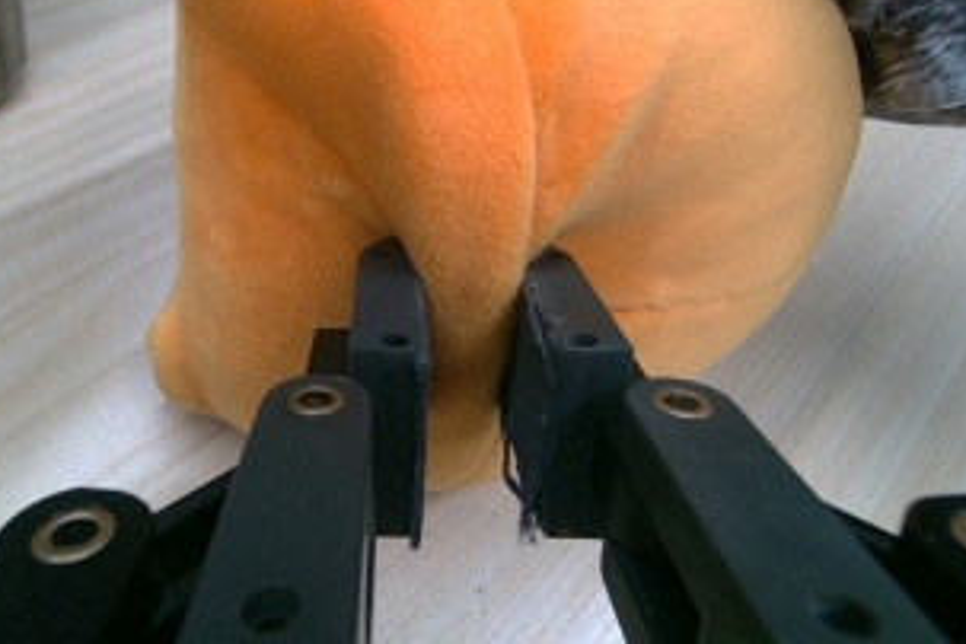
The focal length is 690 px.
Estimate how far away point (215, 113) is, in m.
0.090
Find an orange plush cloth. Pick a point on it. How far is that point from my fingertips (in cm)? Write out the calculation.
Where the fingertips would meet: at (464, 300), depth ≈ 11.2 cm
Orange plush cloth: at (508, 65), depth ≈ 7.5 cm
Forward = object depth - fingertip depth = 7.5 - 11.2 = -3.7 cm
Right of the fingertips ≈ 0.1 cm
Down from the fingertips ≈ -2.8 cm
Straight-line distance = √(forward² + right² + down²) = √((-3.7)² + 0.1² + (-2.8)²) = 4.6 cm
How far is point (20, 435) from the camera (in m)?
0.141
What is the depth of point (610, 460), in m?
0.070
